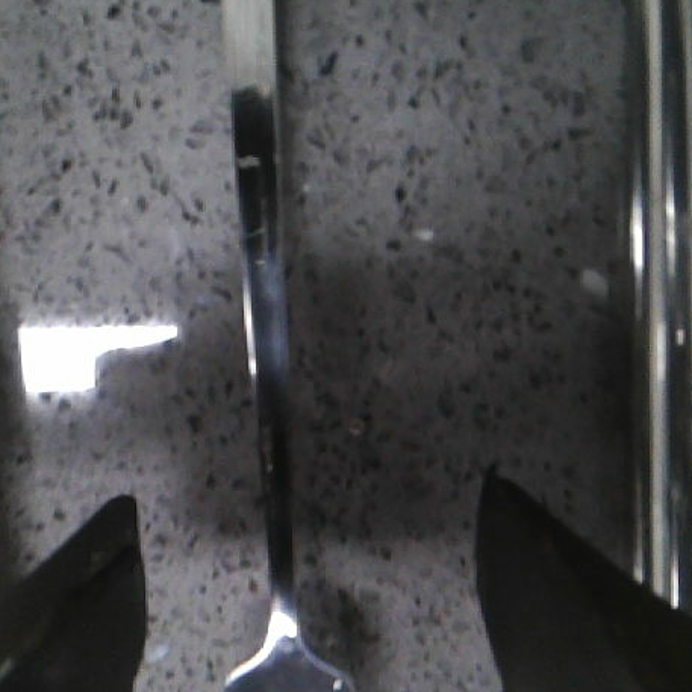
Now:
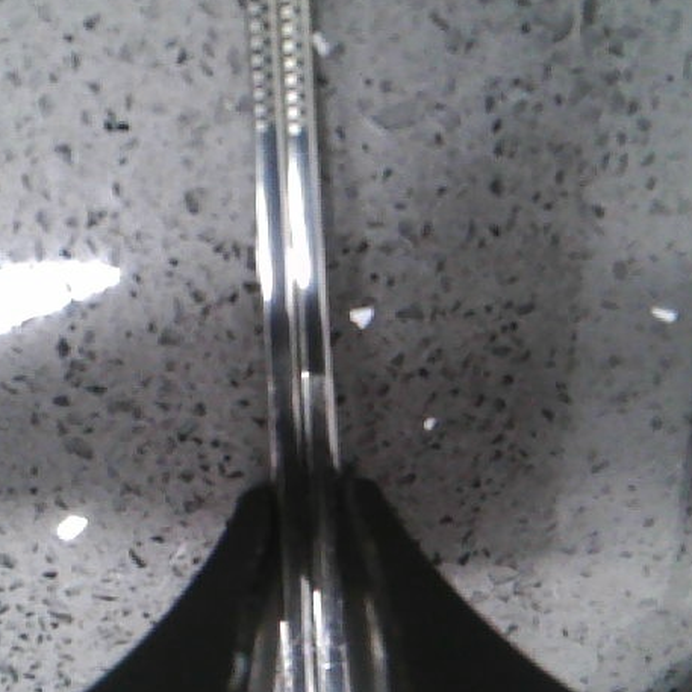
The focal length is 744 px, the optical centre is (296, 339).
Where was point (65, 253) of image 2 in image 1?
[413, 102]
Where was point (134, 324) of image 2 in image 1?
[465, 170]
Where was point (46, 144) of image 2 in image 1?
[408, 2]
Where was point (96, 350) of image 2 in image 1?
[430, 194]
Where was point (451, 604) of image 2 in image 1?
on the gripper
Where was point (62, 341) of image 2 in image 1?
[402, 185]
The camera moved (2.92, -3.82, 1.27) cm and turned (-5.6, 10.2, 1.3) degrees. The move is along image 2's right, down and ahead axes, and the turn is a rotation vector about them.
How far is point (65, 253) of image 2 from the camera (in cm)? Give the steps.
Match in image 1: (413, 102)
Lens distortion: small
Without the rotation = (413, 102) rotated by (5.6, -10.2, -1.3) degrees = (275, 21)
Parallax in y = 21 - 253 = -232 px
Pixels from centre = 21 - 339 = -318 px
Depth = (focal length × move down - pixels from centre × move ahead) / parallax = (744 × (-3.82) - (-318) × 1.27) / (-232) = (-2842.08 - (-403.86)) / (-232) = -2438.22 / (-232) = 10.5 cm
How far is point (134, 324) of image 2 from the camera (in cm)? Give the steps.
Match in image 1: (465, 170)
Lens distortion: small
Without the rotation = (465, 170) rotated by (5.6, -10.2, -1.3) degrees = (328, 94)
Parallax in y = 94 - 324 = -230 px
Pixels from centre = 94 - 339 = -245 px
Depth = (focal length × move down - pixels from centre × move ahead) / parallax = (744 × (-3.82) - (-245) × 1.27) / (-230) = (-2842.08 - (-311.15)) / (-230) = -2530.93 / (-230) = 11.0 cm
